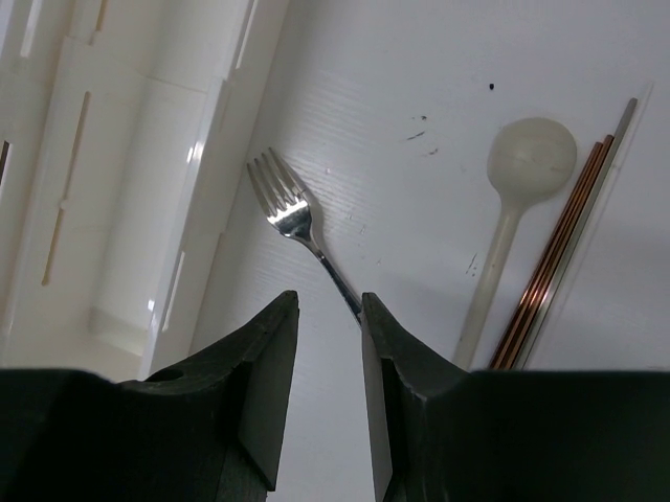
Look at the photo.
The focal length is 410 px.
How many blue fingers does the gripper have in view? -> Two, but they are black, not blue.
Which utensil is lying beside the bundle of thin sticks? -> The white spoon is lying next to the thin sticks.
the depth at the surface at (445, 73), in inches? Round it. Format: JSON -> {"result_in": 10}
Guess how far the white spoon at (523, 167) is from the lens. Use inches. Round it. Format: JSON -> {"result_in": 9}
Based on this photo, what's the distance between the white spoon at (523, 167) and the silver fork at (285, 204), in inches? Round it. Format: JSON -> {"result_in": 6}
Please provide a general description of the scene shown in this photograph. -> A dark gripper is positioned above a pale surface on which several utensils are laid out. A metal fork lies near the centre, with a white spoon and a group of thin sticks to the right. A white tray or container occupies the left side.
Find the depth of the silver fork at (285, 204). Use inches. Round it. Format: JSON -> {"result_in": 10}
